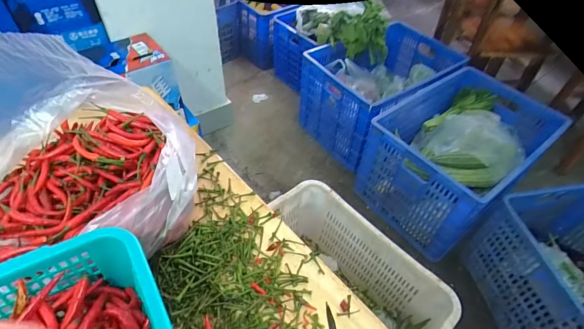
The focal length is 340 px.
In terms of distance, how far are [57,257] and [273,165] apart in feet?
4.264

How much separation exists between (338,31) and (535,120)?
37.98 inches

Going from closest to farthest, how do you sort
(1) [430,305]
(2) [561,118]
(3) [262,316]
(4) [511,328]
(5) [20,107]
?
(3) [262,316], (5) [20,107], (1) [430,305], (4) [511,328], (2) [561,118]

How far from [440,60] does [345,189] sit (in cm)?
81.8

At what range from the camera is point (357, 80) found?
1645 millimetres

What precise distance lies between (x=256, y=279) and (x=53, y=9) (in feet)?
3.674

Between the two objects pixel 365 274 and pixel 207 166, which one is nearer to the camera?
pixel 207 166

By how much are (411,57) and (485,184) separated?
903mm

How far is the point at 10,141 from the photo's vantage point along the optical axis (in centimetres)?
48.4

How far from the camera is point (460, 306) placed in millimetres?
907

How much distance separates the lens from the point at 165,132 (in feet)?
1.662

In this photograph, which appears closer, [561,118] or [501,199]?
[501,199]

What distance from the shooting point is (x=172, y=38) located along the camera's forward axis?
131.6 cm

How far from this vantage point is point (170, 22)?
4.198 ft

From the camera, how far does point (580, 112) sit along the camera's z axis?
1.870m

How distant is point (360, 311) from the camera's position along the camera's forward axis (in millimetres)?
441

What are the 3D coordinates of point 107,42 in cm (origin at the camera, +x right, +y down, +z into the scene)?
(-65.4, -43.3, 119.7)

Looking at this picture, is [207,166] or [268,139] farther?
[268,139]

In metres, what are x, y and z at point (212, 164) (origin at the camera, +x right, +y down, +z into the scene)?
(-0.141, 0.000, 0.601)

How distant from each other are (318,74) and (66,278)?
133.6 centimetres

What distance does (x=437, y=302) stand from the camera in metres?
0.972

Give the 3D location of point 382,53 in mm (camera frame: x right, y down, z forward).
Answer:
(449, -551, 1675)

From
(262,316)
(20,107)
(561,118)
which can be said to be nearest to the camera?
(262,316)
